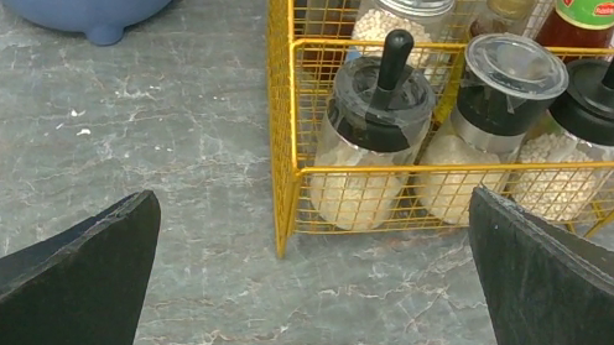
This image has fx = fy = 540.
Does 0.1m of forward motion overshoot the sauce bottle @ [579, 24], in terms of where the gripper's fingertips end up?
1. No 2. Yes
1.
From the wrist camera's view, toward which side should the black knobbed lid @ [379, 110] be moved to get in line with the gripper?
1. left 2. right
1.
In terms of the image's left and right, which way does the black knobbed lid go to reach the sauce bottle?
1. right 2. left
1.
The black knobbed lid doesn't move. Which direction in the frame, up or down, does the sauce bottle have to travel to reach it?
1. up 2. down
2.
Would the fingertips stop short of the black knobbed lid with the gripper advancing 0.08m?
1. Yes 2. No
1.
